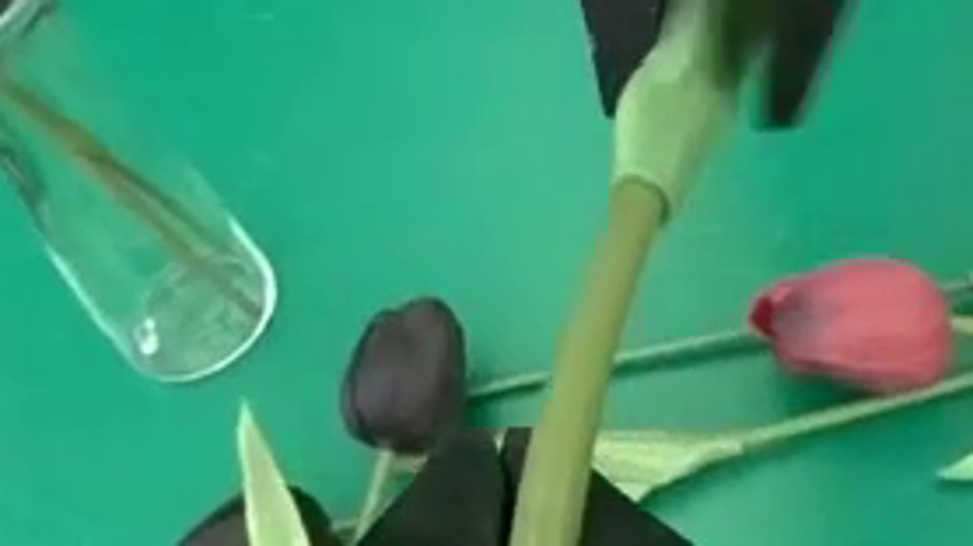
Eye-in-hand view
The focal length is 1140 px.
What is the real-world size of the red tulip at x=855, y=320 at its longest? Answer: 4.8 centimetres
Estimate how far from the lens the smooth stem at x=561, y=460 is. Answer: 8.7 centimetres
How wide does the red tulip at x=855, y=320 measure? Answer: 3.1 centimetres
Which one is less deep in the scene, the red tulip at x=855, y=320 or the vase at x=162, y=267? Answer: the red tulip
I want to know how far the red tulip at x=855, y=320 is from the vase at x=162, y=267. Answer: 20.3 centimetres
